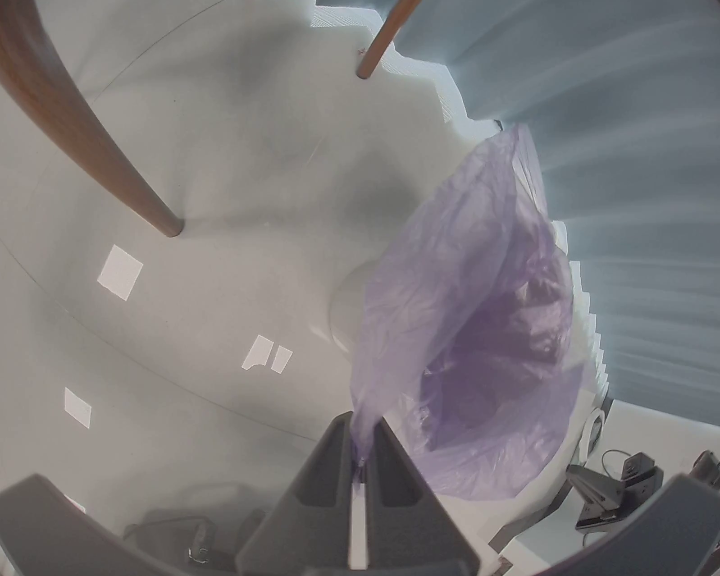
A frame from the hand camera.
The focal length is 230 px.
Operator: Tell me the distance from the camera to the surface at (282, 144).
[a] 607 mm [b] 1172 mm [c] 314 mm
Robot: c
Operator: Identify the one closer to the camera: the surface at (155, 334) or the surface at (262, 448).
[a] the surface at (155, 334) [b] the surface at (262, 448)
Robot: a
Operator: Please tell me whether the surface at (367, 257) or the surface at (188, 338) is farther from the camera.
[a] the surface at (367, 257) [b] the surface at (188, 338)
Robot: a
